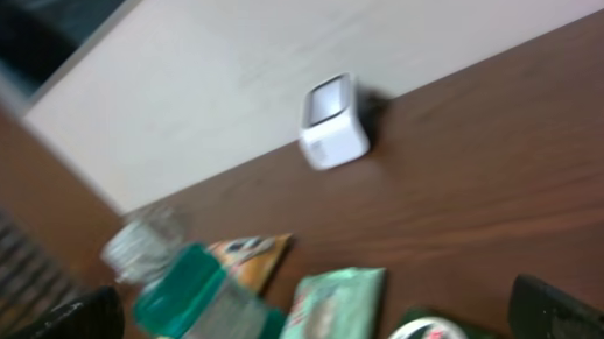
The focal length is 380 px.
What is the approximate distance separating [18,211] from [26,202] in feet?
0.090

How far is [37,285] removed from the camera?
51.0 centimetres

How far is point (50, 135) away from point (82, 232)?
10.22 inches

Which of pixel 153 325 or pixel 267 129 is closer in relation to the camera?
pixel 153 325

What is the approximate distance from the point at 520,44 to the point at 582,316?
530 mm

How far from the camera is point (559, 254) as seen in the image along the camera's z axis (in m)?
0.249

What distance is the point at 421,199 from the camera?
1.235ft

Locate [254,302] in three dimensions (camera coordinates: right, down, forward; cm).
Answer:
(-3.9, 11.1, 31.3)

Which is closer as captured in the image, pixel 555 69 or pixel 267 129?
pixel 555 69

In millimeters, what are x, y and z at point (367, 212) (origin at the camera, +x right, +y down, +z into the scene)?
(72, 47, 412)

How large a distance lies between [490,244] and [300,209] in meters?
0.263

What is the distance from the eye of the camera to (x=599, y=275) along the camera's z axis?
0.225m

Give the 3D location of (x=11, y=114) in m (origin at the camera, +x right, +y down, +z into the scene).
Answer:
(-0.713, -0.134, 0.935)

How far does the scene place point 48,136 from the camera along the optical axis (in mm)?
978

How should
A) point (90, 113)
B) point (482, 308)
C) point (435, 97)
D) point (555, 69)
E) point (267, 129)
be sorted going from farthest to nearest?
point (90, 113)
point (267, 129)
point (435, 97)
point (555, 69)
point (482, 308)

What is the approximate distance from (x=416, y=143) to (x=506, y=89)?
12.0 cm

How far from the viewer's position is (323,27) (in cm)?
57.6

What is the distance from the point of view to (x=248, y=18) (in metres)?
0.607

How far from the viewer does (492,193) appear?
32.7cm

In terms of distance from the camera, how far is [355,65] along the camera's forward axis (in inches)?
23.42

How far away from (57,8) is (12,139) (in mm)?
367

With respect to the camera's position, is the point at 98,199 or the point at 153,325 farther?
the point at 98,199

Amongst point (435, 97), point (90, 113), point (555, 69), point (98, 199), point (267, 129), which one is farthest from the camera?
point (98, 199)
